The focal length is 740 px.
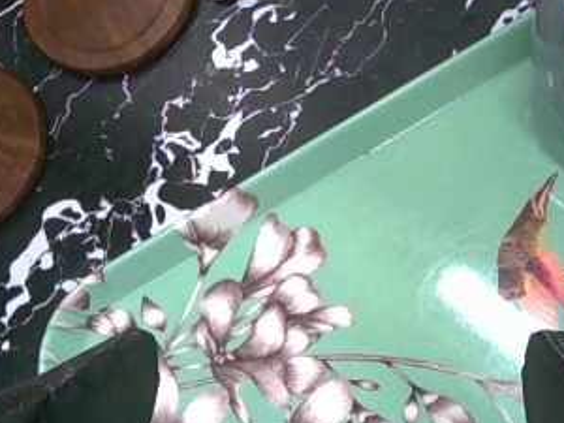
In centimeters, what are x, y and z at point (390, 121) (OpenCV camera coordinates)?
(4.8, -3.9, 32.3)

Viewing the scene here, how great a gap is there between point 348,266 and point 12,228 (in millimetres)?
167

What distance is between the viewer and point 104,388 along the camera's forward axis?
12.1 cm

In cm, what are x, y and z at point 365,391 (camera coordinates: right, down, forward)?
(3.5, 7.5, 30.3)

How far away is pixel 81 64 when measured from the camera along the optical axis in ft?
1.240

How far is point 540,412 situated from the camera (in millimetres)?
128

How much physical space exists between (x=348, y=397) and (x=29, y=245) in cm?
17.2

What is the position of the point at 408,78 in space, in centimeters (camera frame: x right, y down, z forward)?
(5.9, -6.1, 33.9)

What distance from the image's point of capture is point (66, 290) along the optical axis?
35.8cm

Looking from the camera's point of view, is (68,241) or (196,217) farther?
(68,241)

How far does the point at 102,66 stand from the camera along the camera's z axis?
37.4cm

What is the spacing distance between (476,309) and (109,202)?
0.179 meters

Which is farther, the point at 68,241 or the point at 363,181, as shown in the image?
the point at 68,241

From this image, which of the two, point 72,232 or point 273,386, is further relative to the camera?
point 72,232

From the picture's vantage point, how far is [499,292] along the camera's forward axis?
298mm

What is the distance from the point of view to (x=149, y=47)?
14.59 inches

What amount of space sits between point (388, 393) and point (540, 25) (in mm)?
156

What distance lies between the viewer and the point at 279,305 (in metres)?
0.323

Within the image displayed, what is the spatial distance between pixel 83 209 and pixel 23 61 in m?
0.088

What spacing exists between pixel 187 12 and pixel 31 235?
0.430 ft

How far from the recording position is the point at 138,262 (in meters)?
0.335

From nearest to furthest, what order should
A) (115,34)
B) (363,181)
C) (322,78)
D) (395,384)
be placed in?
(395,384) → (363,181) → (322,78) → (115,34)

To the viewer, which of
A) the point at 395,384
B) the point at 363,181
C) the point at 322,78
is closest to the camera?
the point at 395,384
